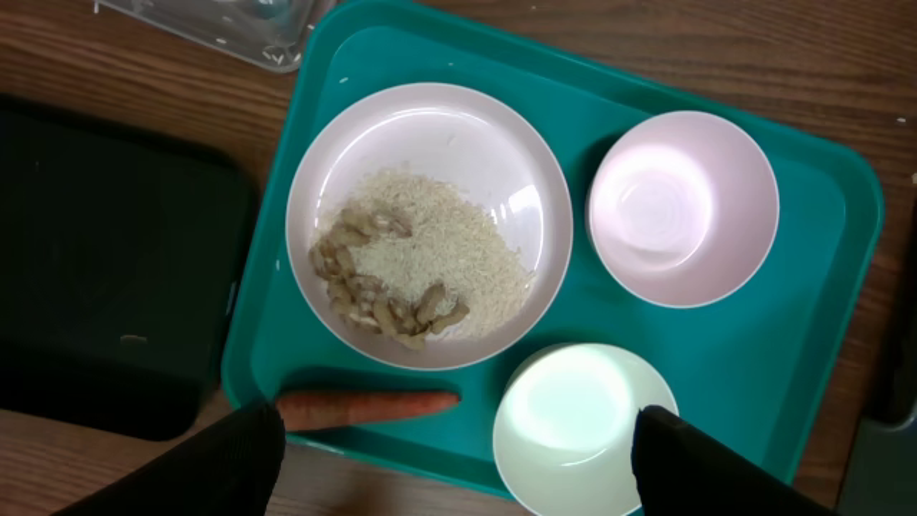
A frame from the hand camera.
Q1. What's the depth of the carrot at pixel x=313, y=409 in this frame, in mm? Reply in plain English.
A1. The z-distance from the camera to the carrot at pixel x=313, y=409 is 300 mm.

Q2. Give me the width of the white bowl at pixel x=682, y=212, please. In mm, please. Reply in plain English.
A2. Edge to edge, the white bowl at pixel x=682, y=212 spans 115 mm.

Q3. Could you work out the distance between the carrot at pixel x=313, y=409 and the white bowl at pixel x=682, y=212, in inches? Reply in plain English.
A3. The segment joining the carrot at pixel x=313, y=409 and the white bowl at pixel x=682, y=212 has a length of 11.1 in.

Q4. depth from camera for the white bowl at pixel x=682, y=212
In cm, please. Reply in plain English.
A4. Measured from the camera, the white bowl at pixel x=682, y=212 is 32.4 cm away.

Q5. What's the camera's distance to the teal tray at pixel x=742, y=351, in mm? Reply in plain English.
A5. Along the camera's viewing axis, the teal tray at pixel x=742, y=351 is 339 mm out.

